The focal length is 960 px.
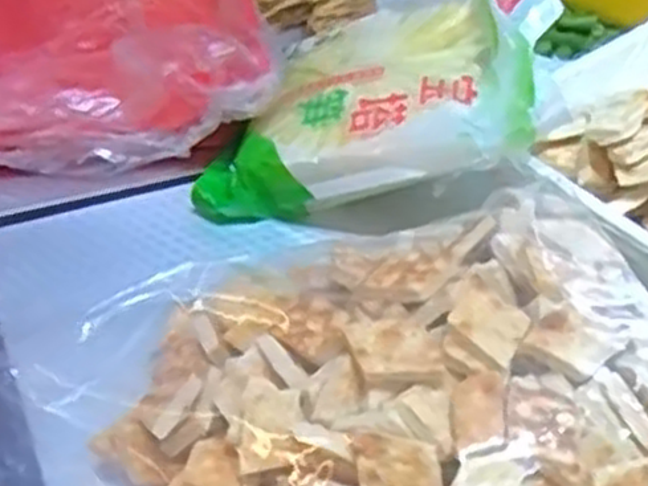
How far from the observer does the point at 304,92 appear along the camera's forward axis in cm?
66.3

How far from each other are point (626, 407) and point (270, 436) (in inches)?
6.26

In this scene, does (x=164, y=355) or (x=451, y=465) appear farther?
(x=164, y=355)

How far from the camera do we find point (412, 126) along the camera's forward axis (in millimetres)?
598

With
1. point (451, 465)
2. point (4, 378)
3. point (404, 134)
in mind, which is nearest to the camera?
point (451, 465)

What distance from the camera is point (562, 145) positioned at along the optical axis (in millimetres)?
623

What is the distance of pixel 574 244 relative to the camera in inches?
19.61

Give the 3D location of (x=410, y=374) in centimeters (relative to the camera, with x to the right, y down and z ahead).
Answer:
(3.9, 6.0, 43.2)

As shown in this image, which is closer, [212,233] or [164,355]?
[164,355]

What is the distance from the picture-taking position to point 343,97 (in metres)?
0.636

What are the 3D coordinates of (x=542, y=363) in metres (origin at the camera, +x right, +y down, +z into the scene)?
(0.100, 0.056, 0.437)

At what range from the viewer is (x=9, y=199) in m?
0.652

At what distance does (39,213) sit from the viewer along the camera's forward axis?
65.5 centimetres

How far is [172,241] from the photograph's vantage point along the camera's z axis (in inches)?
25.11

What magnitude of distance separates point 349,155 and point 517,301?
179 millimetres

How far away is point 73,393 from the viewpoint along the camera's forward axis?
19.70 inches

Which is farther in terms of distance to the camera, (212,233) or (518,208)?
(212,233)

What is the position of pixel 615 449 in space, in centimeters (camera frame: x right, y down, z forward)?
(12.6, 8.9, 40.8)

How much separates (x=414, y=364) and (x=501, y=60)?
0.273 m

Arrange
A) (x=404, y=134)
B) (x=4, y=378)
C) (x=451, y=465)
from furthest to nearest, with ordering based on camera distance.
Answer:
(x=404, y=134)
(x=4, y=378)
(x=451, y=465)

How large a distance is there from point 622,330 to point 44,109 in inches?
15.83

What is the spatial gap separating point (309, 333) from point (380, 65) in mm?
252

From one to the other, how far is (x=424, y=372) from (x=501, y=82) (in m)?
0.254
